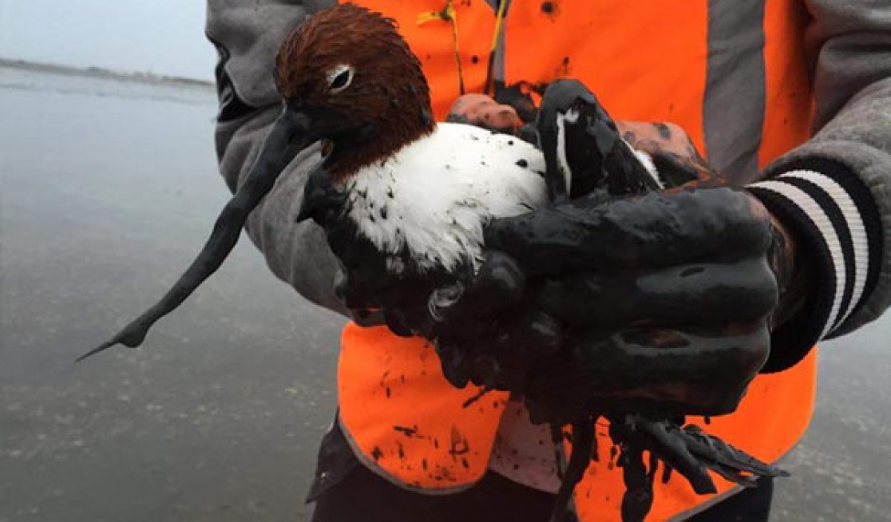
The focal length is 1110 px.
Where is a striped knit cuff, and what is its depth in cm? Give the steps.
Position in the image: (828, 247)
Endpoints: (797, 361), (828, 161)
Size in pixels = √((828 − 797)² + (361 − 161)²) = 202 px
Real size ≈ 9.0 cm
Distance from the camera = focal length × real size ÷ size in pixels = 1110 × 9.0 ÷ 202 = 49.5 cm
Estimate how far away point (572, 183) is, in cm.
43.0
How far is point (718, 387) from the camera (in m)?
0.425
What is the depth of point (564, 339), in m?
0.430
